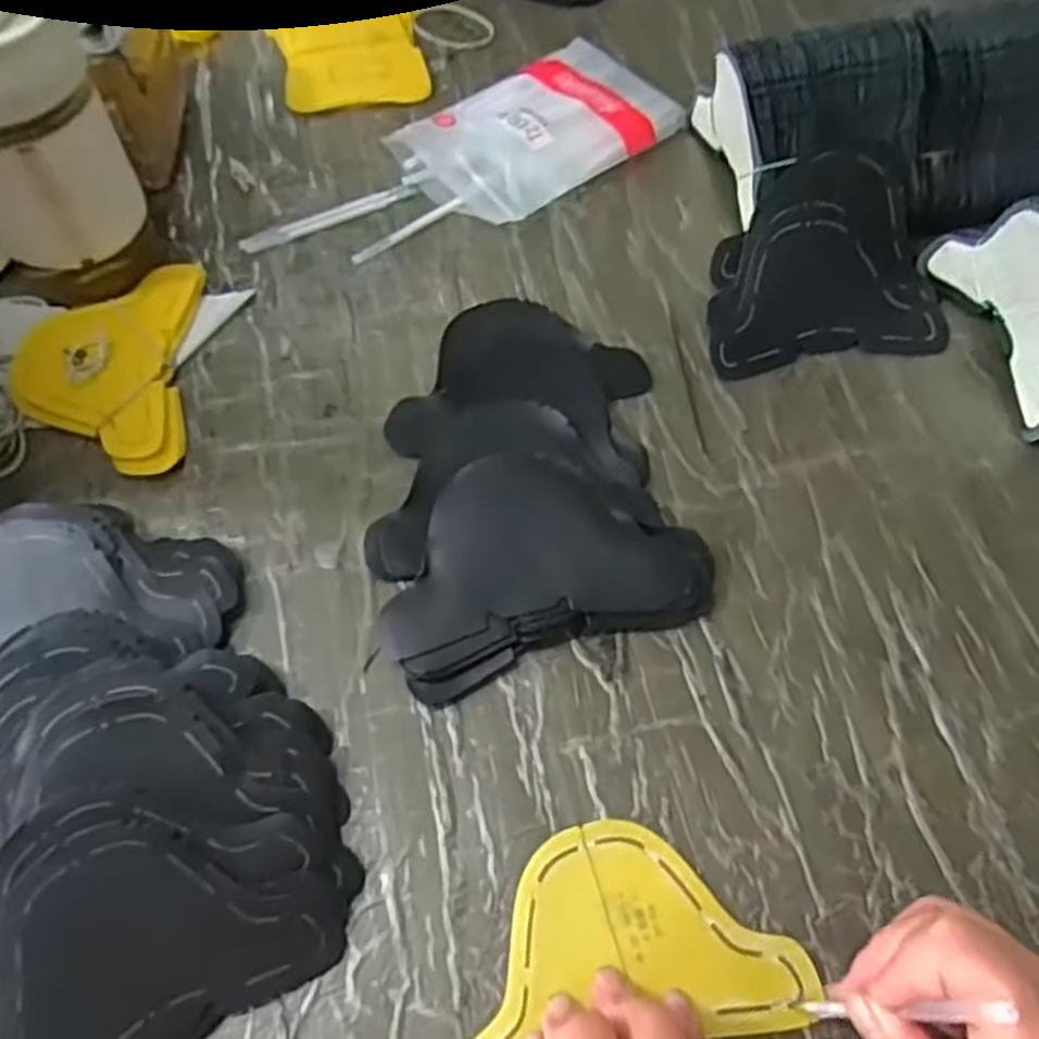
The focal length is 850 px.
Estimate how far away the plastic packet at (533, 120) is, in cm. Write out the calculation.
Endpoints: (427, 195), (649, 83)
Physical span: about 16.4 cm
Apparent span = sqrt((649 - 427)^2 + (195 - 83)^2) = 249 px
Distance = focal length * physical span / apparent span = 850 * 16.4 / 249 = 56.0 cm
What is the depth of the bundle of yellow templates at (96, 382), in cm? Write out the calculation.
Endpoints: (156, 268), (156, 476)
Physical span: about 11.4 cm
Apparent span = 476 - 268 = 208 px
Distance = focal length * physical span / apparent span = 850 * 11.4 / 208 = 46.6 cm
